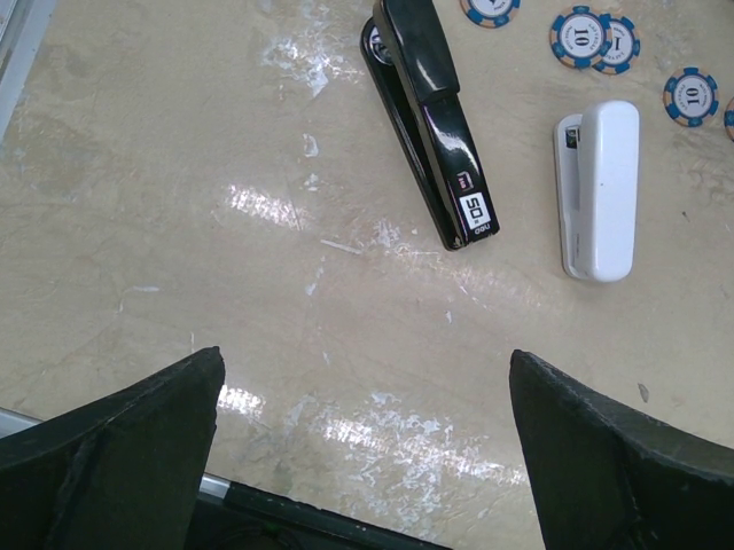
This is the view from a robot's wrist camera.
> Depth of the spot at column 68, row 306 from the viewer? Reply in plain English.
Estimated at 30.1 centimetres.
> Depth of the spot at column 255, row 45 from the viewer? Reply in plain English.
Estimated at 30.5 centimetres.
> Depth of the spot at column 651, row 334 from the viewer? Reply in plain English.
Estimated at 32.6 centimetres.
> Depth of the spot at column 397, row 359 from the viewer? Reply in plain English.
Estimated at 31.5 centimetres.
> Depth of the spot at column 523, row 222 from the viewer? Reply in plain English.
Estimated at 31.9 centimetres.
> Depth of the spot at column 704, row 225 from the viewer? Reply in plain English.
Estimated at 32.7 centimetres.
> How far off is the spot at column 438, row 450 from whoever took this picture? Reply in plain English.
That's 31.8 centimetres.
